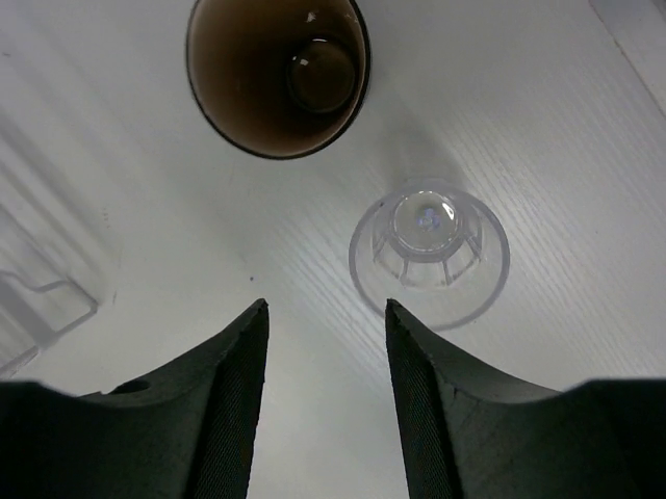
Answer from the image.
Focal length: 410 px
Distance of the spot at (x=656, y=271) relative to the spot at (x=395, y=23) in inches? It's about 7.6 inches.
Using depth, how far is the spot at (x=597, y=127) from the spot at (x=478, y=374) in inches? Around 7.2 inches.
Along the viewing direction, how far away is the spot at (x=161, y=195) in inches? 10.6 inches.
Tell me the distance from the camera to the spot at (x=656, y=271). (Unit: inches) Around 8.6 inches.
Camera distance of the spot at (x=478, y=374) in inches? Depth: 3.2 inches.
Could you tell me how far apart the spot at (x=263, y=209) and the spot at (x=161, y=195) really are in inches? About 2.8 inches.
Is the spot at (x=263, y=209) in front of the spot at (x=597, y=127), as seen from the camera? no
How far away from the viewer does the spot at (x=436, y=124) sit in inches? The spot at (x=436, y=124) sits about 8.6 inches away.
